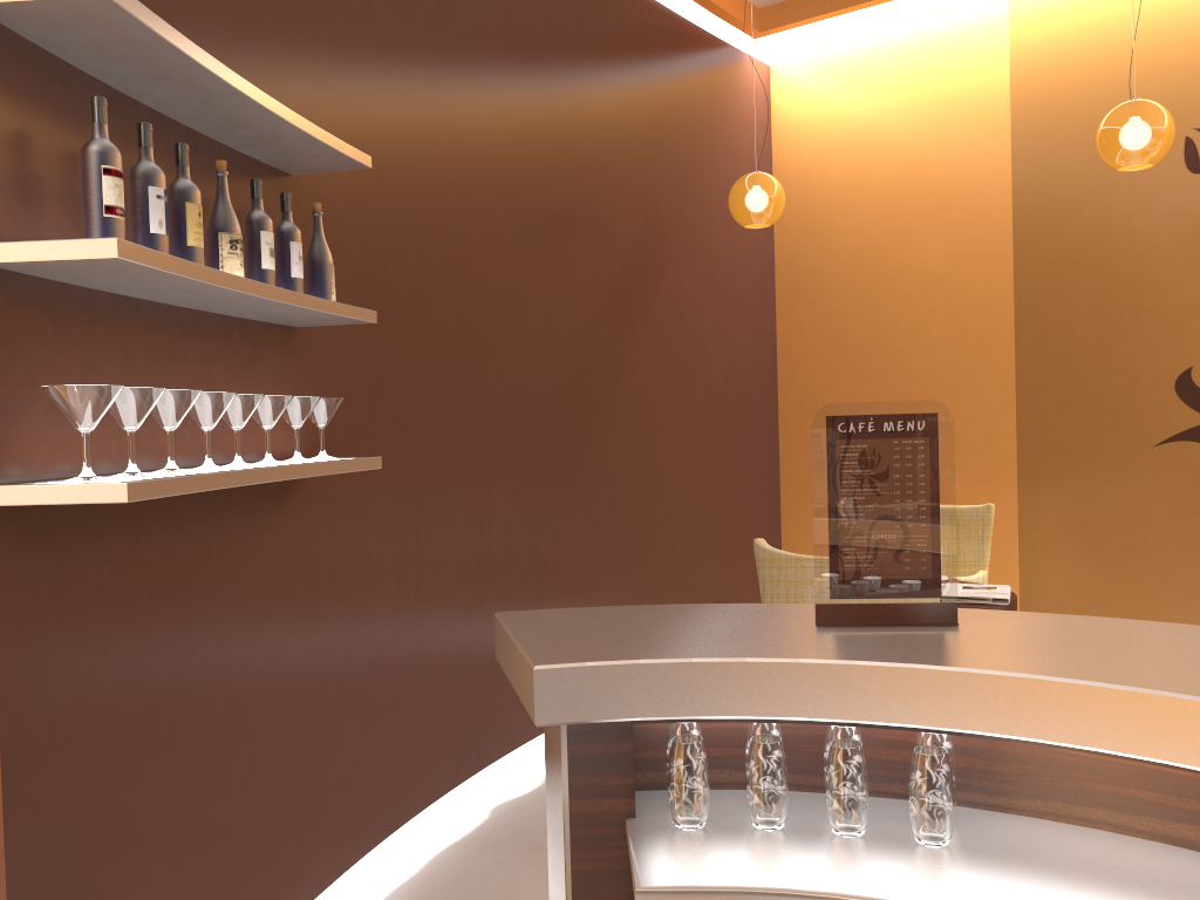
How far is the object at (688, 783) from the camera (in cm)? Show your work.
Edges: (684, 723), (692, 830)
Real size ≈ 17.7 cm
Size in the image = √((692 - 684)² + (830 - 723)²) = 107 px
Focal length ≈ 1040 px
Distance = focal length · real size / size in the image = 1040 · 17.7 / 107 = 172.0 cm
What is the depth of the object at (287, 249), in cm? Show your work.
Edges: (288, 192), (289, 290)
Real size ≈ 26.1 cm
Size in the image = √((289 - 288)² + (290 - 192)²) = 98 px
Distance = focal length · real size / size in the image = 1040 · 26.1 / 98 = 277.0 cm
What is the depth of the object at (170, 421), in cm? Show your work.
Edges: (187, 388), (164, 470)
Real size ≈ 17.9 cm
Size in the image = √((187 - 164)² + (470 - 388)²) = 85 px
Distance = focal length · real size / size in the image = 1040 · 17.9 / 85 = 219.0 cm
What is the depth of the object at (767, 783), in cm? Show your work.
Edges: (766, 723), (768, 830)
Real size ≈ 17.4 cm
Size in the image = √((768 - 766)² + (830 - 723)²) = 107 px
Distance = focal length · real size / size in the image = 1040 · 17.4 / 107 = 169.1 cm
